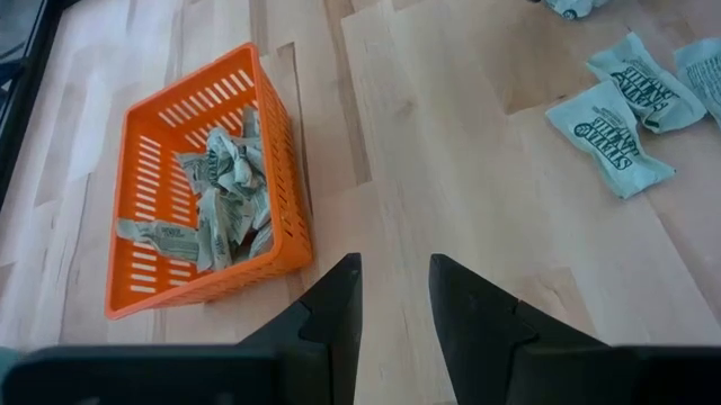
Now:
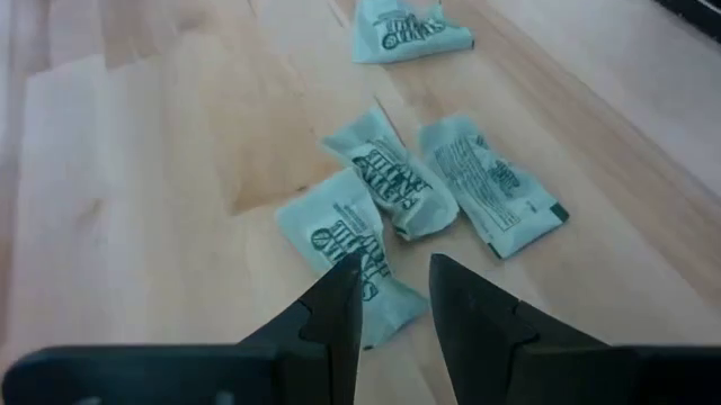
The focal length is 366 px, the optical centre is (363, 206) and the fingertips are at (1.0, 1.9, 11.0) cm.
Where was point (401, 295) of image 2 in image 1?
[647, 168]
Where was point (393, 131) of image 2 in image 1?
[647, 52]
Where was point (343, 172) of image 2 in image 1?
[602, 84]
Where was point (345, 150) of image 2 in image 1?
[604, 67]
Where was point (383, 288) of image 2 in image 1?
[634, 162]
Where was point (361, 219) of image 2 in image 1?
[617, 117]
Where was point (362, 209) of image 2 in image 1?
[618, 110]
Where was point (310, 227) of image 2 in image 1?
[573, 122]
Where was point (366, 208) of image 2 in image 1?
[622, 109]
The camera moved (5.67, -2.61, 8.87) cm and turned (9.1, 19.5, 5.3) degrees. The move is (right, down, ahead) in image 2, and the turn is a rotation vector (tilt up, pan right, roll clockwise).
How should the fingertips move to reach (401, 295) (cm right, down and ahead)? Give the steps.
Match in image 1: (647, 168)
Lens distortion: small
Without the rotation = (647, 168) rotated by (-9.1, -19.5, -5.3) degrees = (482, 212)
Disparity in y = 212 - 295 = -83 px
Pixels from centre = 212 - 206 = 6 px
Depth = (focal length * move down - pixels from centre * move ahead) / disparity = (366 * (-2.61) - 6 * 8.87) / (-83) = (-955.26 - 53.22) / (-83) = -1008.48 / (-83) = 12.2 cm
Right of the camera = (x - centre x) * depth / focal length = (401 - 363) * 12.2 / 366 = 1.3 cm
Down from the camera = (y - centre y) * depth / focal length = (295 - 206) * 12.2 / 366 = 3.0 cm
From the fingertips = (right, down, depth) - fingertips = (1.3, 3.0, 12.2) - (1.0, 1.9, 11.0) = (0.3, 1.1, 1.2) cm
Between the fingers? maybe
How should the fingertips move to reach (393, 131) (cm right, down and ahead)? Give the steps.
Match in image 1: (647, 52)
Lens distortion: small
Without the rotation = (647, 52) rotated by (-9.1, -19.5, -5.3) degrees = (467, 120)
Disparity in x = 467 - 393 = 74 px
Pixels from centre = 467 - 363 = 104 px
Depth = (focal length * move right - pixels from centre * move ahead) / disparity = (366 * 5.67 - 104 * 8.87) / 74 = (2075.22 - 922.48) / 74 = 1152.74 / 74 = 15.6 cm
Right of the camera = (x - centre x) * depth / focal length = (393 - 363) * 15.6 / 366 = 1.3 cm
Down from the camera = (y - centre y) * depth / focal length = (131 - 206) * 15.6 / 366 = -3.2 cm
From the fingertips = (right, down, depth) - fingertips = (1.3, -3.2, 15.6) - (1.0, 1.9, 11.0) = (0.3, -5.1, 4.6) cm
Between the fingers? no
